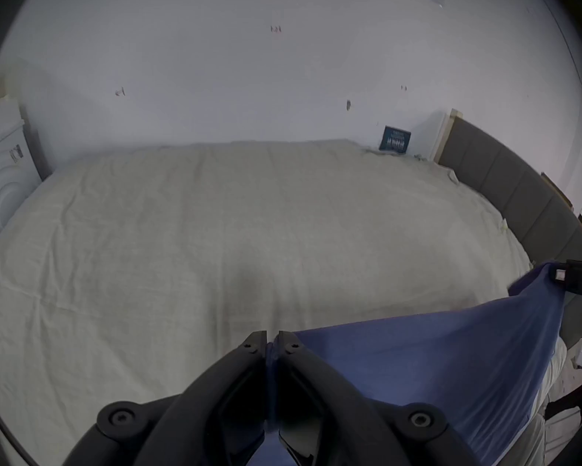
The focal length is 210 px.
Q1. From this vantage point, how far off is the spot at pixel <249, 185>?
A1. Roughly 20.3 in.

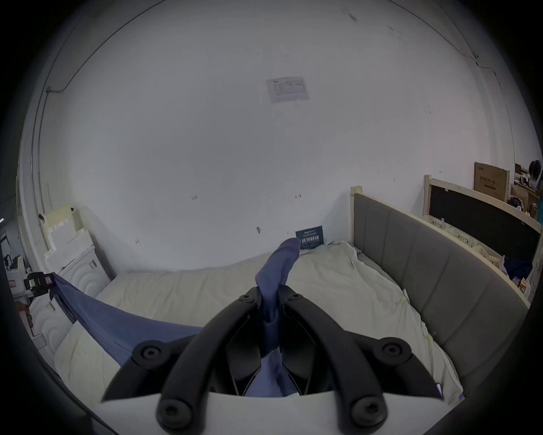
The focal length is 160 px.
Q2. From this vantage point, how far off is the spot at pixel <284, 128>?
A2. Roughly 31.4 in.

